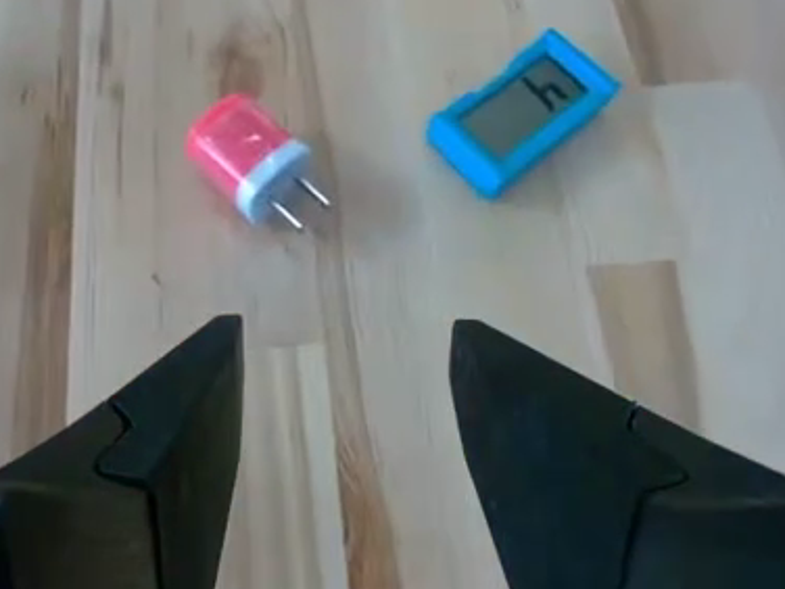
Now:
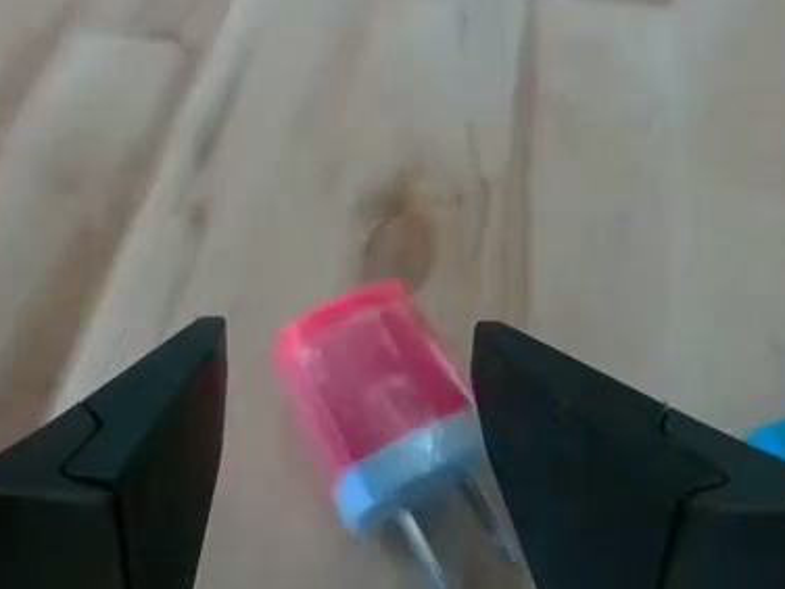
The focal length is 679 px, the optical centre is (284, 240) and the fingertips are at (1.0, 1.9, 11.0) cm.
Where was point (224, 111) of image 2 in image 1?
[107, 20]
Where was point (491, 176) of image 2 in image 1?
[283, 21]
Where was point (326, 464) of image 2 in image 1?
[228, 188]
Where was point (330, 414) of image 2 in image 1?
[224, 163]
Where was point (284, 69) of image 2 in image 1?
out of view
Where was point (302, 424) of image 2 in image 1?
[210, 177]
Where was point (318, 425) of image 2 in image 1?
[219, 172]
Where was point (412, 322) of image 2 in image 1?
[253, 110]
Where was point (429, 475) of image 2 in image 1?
[276, 175]
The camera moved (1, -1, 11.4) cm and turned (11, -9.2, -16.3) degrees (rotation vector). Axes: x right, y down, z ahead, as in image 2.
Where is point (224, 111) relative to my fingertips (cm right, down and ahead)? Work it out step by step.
Same point in image 1: (107, 20)
Lens distortion: small
Without the rotation = (107, 20) rotated by (-11, 9.2, 16.3) degrees = (270, 136)
Disparity in x = 270 - 224 = 46 px
Pixels from centre = 270 - 284 = -14 px
Depth = (focal length × move right - pixels from centre × move ahead) / disparity = (679 × 1 - (-14) × 11.4) / 46 = (679 - (-159.6)) / 46 = 838.6 / 46 = 18.2 cm
Right of the camera = (x - centre x) × depth / focal length = (224 - 284) × 18.2 / 679 = -1.6 cm
Down from the camera = (y - centre y) × depth / focal length = (111 - 240) × 18.2 / 679 = -3.5 cm
Offset = (right, down, depth) - fingertips = (-1.6, -3.5, 18.2) - (1.0, 1.9, 11.0) = (-2.6, -5.4, 7.2) cm
Would the fingertips close on that exact spot? no
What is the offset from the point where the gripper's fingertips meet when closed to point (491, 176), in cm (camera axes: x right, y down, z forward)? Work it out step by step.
Same point in image 1: (283, 21)
Lens distortion: small
Without the rotation = (283, 21) rotated by (-11, 9.2, 16.3) degrees = (432, 177)
Disparity in x = 432 - 491 = -59 px
Pixels from centre = 432 - 284 = 148 px
Depth = (focal length × move right - pixels from centre × move ahead) / disparity = (679 × 1 - 148 × 11.4) / (-59) = (679 - 1687.2) / (-59) = -1008.2 / (-59) = 17.1 cm
Right of the camera = (x - centre x) × depth / focal length = (491 - 284) × 17.1 / 679 = 5.2 cm
Down from the camera = (y - centre y) × depth / focal length = (176 - 240) × 17.1 / 679 = -1.6 cm
Offset = (right, down, depth) - fingertips = (5.2, -1.6, 17.1) - (1.0, 1.9, 11.0) = (4.2, -3.5, 6.1) cm
Would the fingertips close on that exact spot? no
